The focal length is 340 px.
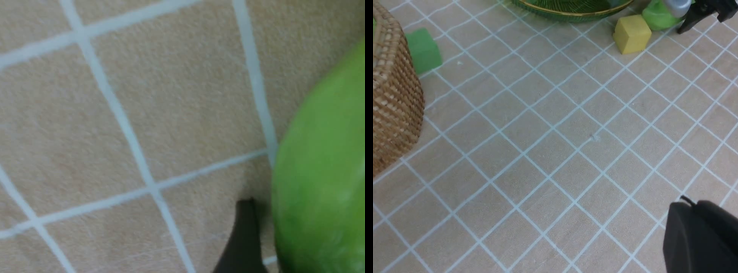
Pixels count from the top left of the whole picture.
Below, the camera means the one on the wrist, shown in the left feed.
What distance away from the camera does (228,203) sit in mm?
116

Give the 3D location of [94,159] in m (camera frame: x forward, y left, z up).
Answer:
(0.104, 0.026, -0.007)

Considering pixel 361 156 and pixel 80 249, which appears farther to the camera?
pixel 80 249

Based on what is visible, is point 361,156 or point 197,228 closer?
point 361,156

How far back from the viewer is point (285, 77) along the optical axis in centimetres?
9.7

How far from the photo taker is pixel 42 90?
0.093 meters

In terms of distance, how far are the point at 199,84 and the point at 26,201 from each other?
0.209ft

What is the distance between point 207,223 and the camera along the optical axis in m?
0.118

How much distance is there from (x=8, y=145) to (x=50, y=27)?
0.117ft

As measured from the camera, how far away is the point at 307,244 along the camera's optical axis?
0.076 metres

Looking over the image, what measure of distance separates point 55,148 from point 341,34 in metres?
0.086

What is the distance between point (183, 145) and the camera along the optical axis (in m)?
0.104

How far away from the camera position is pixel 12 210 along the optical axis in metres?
0.109

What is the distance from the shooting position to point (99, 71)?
92 millimetres

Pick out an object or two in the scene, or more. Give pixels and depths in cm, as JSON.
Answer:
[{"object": "cucumber", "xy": [361, 151], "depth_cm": 6.4}]

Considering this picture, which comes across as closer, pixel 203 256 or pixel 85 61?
pixel 85 61

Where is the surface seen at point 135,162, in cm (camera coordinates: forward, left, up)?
(10.5, 1.4, -0.8)

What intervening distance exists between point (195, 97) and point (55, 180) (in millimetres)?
49
